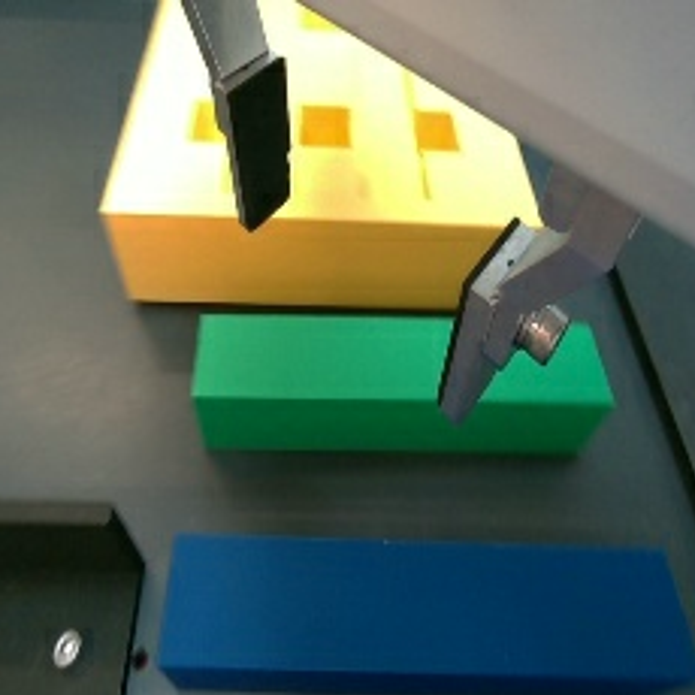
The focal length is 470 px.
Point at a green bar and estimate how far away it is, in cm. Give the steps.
Location: (261, 382)
Edge pixels: (194, 381), (605, 386)
Span in the image = sqrt((605 - 194)^2 + (386 - 381)^2) = 411 px
Real span: about 19.6 cm
Distance = focal length * real span / span in the image = 470 * 19.6 / 411 = 22.4 cm
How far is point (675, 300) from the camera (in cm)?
27.1
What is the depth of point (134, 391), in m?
0.254
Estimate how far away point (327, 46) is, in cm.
31.8
